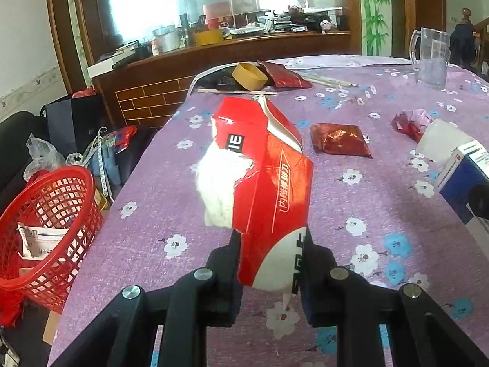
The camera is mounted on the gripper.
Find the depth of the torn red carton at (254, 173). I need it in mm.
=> I'd estimate 87 millimetres.
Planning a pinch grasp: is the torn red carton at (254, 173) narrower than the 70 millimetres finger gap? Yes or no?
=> Yes.
